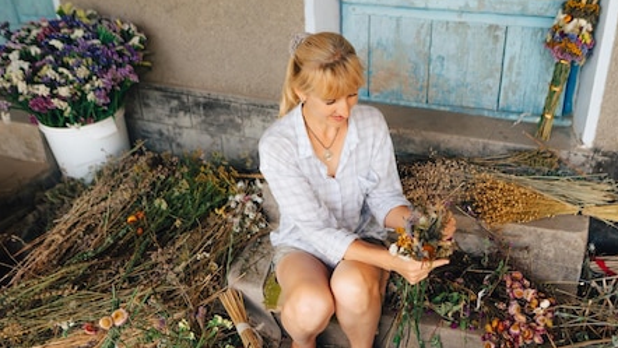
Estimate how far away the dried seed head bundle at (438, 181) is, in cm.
286.3
